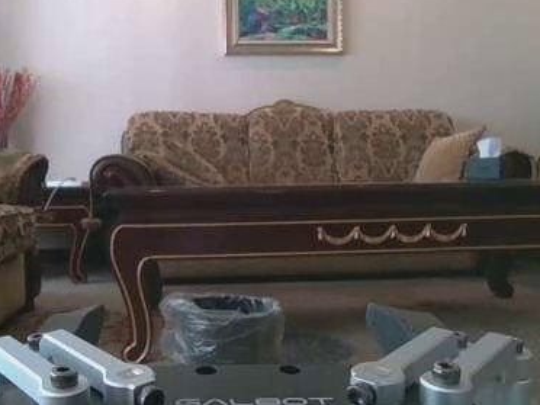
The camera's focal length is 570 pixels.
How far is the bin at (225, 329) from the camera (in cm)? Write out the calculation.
True span ≈ 24.5 cm
Edges: (164, 329), (283, 329)
Apparent span = 283 − 164 = 119 px
Distance = focal length × true span / apparent span = 570 × 24.5 / 119 = 117.4 cm
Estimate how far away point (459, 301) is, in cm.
236.1
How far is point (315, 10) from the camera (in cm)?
378.0
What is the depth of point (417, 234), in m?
1.69
